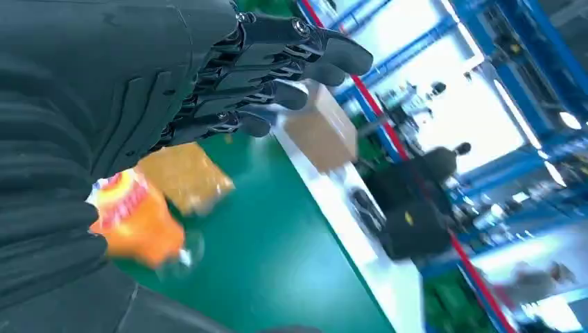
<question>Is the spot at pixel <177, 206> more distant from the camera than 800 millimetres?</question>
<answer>No</answer>
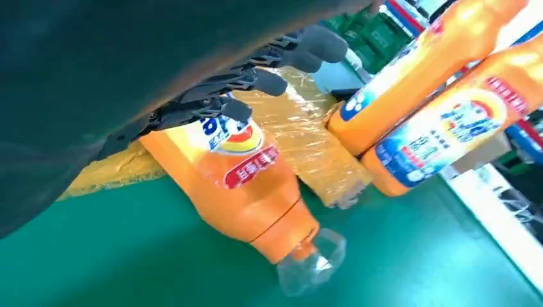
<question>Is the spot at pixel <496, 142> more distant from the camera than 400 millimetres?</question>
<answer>Yes</answer>
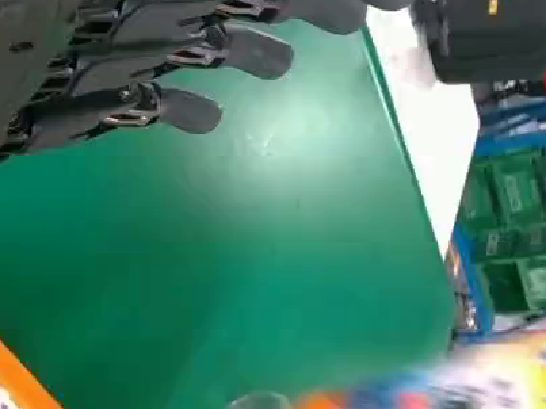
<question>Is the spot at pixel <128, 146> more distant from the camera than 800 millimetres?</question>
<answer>No</answer>
